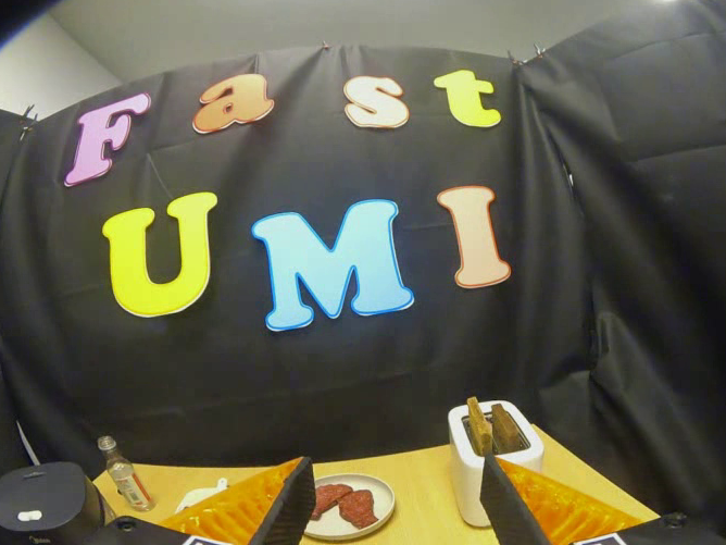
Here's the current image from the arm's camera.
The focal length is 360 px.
How far off is the spot at (x=502, y=243) from the spot at (x=308, y=190)? Answer in metres. Reply in plain English.
That's roughly 0.58 m.

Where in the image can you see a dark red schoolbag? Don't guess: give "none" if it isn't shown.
none

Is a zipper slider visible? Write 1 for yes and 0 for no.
0

how far away is the small bottle near (x=125, y=475) from the spot at (x=442, y=325)
Answer in metres. Reply in plain English. Don't guess: give "none" if it isn't shown.
Approximately 0.90 m.

